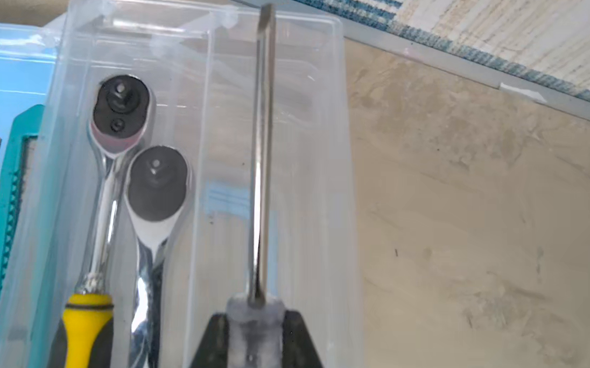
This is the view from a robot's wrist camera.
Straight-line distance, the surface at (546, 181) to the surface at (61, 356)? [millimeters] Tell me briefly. 354 millimeters
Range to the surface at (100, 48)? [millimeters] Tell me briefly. 147 millimeters or so.
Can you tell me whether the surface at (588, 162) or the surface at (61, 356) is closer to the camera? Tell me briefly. the surface at (61, 356)
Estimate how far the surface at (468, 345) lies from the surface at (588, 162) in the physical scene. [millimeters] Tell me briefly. Looks like 188 millimeters.
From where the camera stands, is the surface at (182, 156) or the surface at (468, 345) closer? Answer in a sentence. I'd say the surface at (182, 156).
